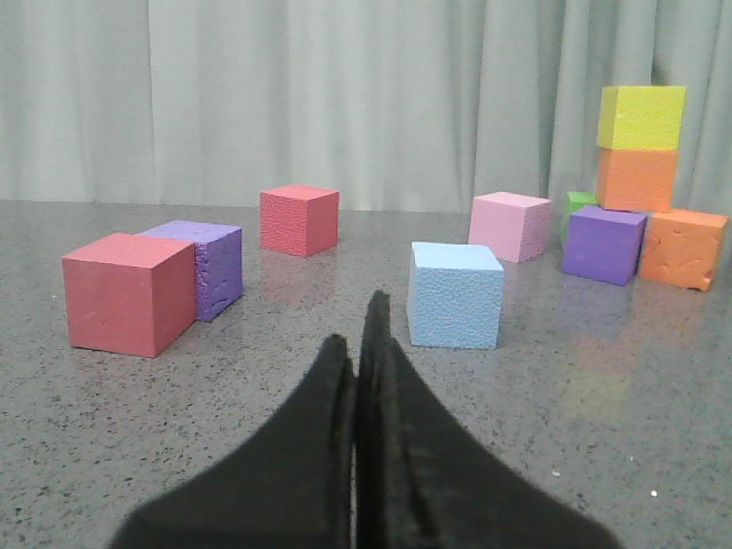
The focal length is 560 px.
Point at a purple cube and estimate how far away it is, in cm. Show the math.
Position in the image: (603, 237)
Endpoints: (597, 279), (609, 211)
Apparent size = sqrt((609 - 597)^2 + (279 - 211)^2) = 69 px
True size: about 6.7 cm
Distance from the camera = focal length * true size / apparent size = 560 * 6.7 / 69 = 54.4 cm
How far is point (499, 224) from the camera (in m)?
0.599
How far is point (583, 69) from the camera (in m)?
0.767
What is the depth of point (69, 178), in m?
0.769
